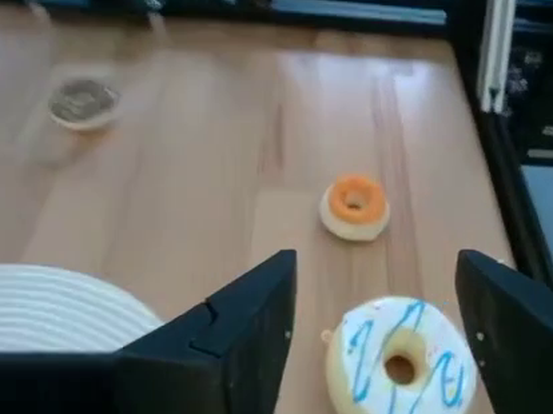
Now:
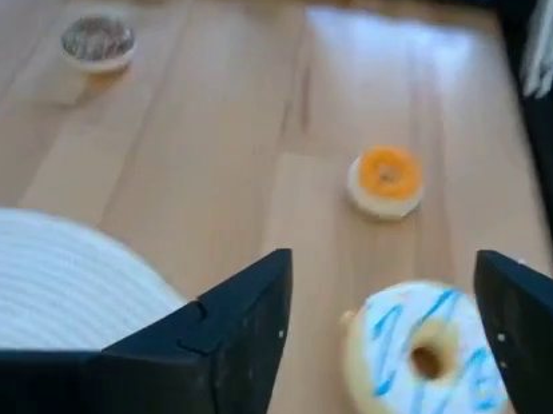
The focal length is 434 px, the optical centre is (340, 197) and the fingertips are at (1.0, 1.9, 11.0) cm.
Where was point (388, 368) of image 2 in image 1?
[364, 376]
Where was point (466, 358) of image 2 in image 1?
[434, 362]
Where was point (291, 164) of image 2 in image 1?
[269, 200]
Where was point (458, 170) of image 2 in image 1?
[422, 190]
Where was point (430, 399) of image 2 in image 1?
[403, 401]
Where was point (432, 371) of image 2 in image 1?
[403, 376]
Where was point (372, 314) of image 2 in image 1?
[347, 330]
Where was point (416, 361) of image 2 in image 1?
[388, 368]
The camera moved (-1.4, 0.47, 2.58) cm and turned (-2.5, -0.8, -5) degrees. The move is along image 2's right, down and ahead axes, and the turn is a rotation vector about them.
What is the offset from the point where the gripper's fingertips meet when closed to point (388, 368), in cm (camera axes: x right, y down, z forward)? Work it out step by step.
In image 1: (364, 376)
Lens distortion: small
Without the rotation = (364, 376) rotated by (2.5, 0.8, 5) degrees = (355, 356)
Parallax in x = 355 - 388 = -33 px
Pixels from centre = 355 - 340 = 15 px
Depth = (focal length × move right - pixels from centre × move ahead) / parallax = (434 × (-1.4) - 15 × 2.58) / (-33) = (-607.6 - 38.7) / (-33) = -646.3 / (-33) = 19.6 cm
Right of the camera = (x - centre x) × depth / focal length = (388 - 340) × 19.6 / 434 = 2.2 cm
Down from the camera = (y - centre y) × depth / focal length = (368 - 197) × 19.6 / 434 = 7.7 cm
Offset = (right, down, depth) - fingertips = (2.2, 7.7, 19.6) - (1.0, 1.9, 11.0) = (1.2, 5.8, 8.6) cm
Would closing now pinch that exact spot? no
